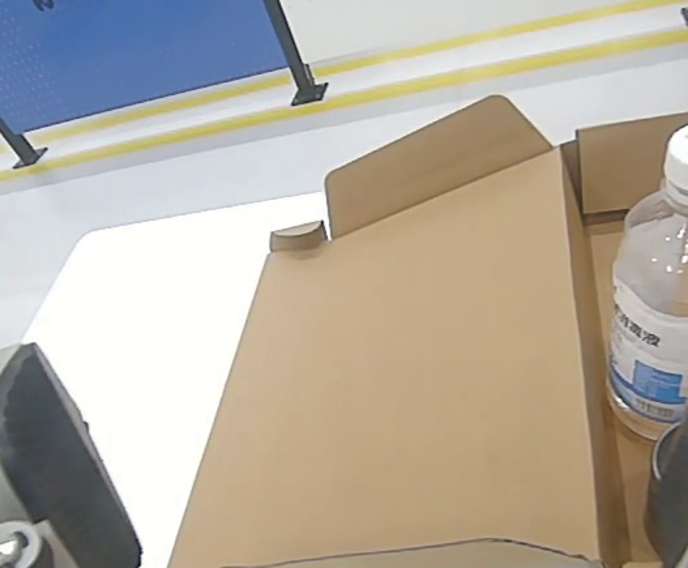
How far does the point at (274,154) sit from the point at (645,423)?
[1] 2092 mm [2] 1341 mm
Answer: [1]
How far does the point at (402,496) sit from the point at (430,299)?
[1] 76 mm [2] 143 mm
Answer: [2]
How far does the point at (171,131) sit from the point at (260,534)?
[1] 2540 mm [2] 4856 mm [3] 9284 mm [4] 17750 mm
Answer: [1]
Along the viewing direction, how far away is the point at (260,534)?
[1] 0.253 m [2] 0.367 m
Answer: [2]
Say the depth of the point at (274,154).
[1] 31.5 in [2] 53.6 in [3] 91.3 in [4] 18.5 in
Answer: [3]
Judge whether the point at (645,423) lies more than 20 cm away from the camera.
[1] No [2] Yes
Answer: [2]
